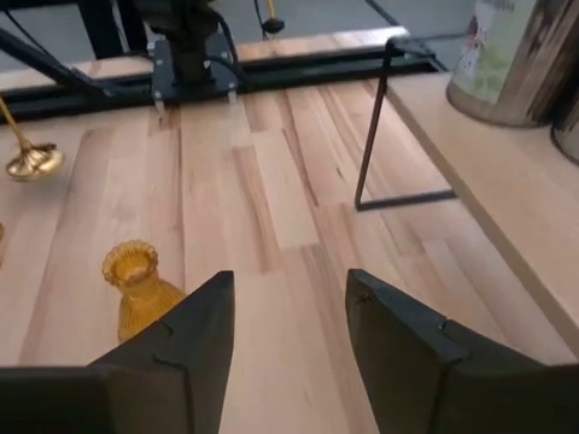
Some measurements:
Depth estimate for point (478, 298), please.
=> 35.2 cm.
Does point (291, 242) appear closer to the camera than point (309, 377) in this picture? Answer yes or no.
=> No.
Depth reading at point (86, 179)?
=> 45.9 cm.
what is the distance from camera to point (103, 76) minus the distance to point (309, 276)
=> 27.2 cm.
Estimate depth: point (403, 198).
=> 43.8 cm.
How far is point (291, 242) from point (403, 198)?
=> 13.9 cm.
